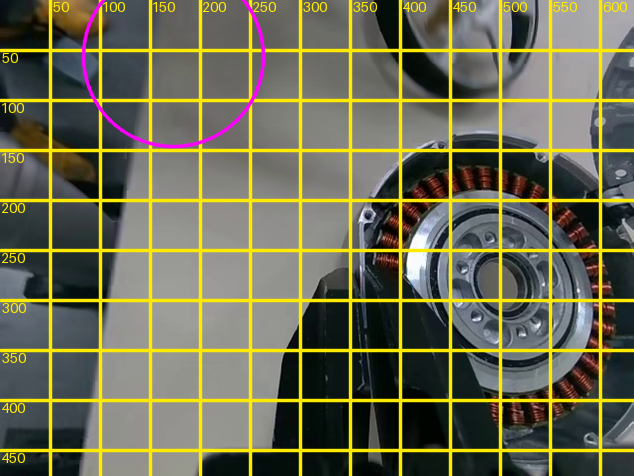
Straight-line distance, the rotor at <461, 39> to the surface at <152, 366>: 19.6 centimetres.
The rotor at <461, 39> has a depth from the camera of 19.0 centimetres.
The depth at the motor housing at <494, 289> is 12.6 centimetres.
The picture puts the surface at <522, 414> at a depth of 10.9 centimetres.
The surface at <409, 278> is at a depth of 11.7 centimetres.
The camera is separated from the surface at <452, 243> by 12.1 centimetres.
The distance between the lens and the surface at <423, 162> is 13.2 centimetres.
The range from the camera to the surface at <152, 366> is 11.7 centimetres.
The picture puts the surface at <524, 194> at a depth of 13.4 centimetres.
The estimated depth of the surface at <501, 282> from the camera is 12.7 centimetres.
